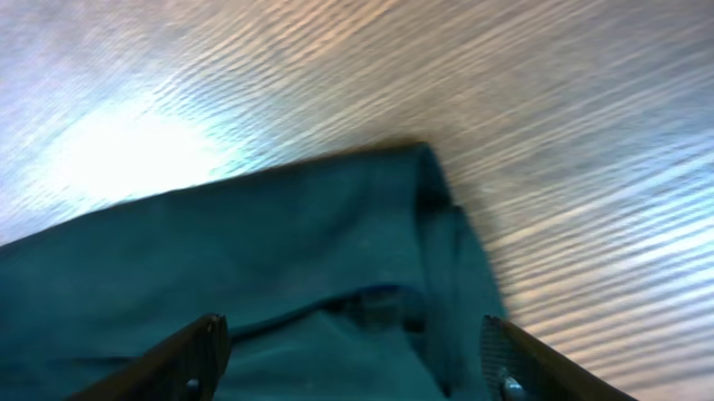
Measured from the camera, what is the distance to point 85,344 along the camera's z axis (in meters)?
0.26

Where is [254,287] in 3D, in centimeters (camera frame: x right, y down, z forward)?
(-5.9, 5.3, 21.7)

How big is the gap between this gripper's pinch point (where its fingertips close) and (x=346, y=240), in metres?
0.10

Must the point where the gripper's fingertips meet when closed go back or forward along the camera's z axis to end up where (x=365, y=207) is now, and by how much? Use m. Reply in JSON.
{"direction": "forward", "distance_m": 0.093}

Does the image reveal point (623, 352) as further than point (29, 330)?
No

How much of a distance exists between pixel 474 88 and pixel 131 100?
18.4 cm

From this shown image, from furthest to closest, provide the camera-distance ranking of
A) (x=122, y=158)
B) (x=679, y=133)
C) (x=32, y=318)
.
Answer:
(x=32, y=318), (x=122, y=158), (x=679, y=133)

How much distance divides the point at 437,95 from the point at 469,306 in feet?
0.36

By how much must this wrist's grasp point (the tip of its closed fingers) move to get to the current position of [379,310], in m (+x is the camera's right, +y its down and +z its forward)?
(0.015, 0.027, 0.105)

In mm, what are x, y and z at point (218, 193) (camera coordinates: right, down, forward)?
(-77, -4, 206)

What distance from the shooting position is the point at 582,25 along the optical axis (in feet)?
0.48

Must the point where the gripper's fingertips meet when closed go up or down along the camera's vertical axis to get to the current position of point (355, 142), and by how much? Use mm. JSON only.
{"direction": "up", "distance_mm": 63}

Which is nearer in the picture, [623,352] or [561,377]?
[561,377]

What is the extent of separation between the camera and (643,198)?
0.16m

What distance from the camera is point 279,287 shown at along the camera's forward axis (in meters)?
0.21

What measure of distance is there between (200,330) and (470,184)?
0.14m

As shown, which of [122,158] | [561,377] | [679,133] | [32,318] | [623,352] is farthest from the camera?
[32,318]

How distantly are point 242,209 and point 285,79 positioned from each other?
0.250ft

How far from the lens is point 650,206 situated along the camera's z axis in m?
0.16

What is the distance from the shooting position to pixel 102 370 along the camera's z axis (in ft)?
0.87

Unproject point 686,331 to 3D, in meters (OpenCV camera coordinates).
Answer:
(0.159, 0.063, 0.171)

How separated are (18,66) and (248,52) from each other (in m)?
0.15

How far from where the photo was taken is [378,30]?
164 mm

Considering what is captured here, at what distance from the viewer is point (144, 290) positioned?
0.780 feet

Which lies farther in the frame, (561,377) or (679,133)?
(679,133)

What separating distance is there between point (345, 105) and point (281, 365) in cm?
16.6

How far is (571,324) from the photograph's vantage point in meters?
0.18
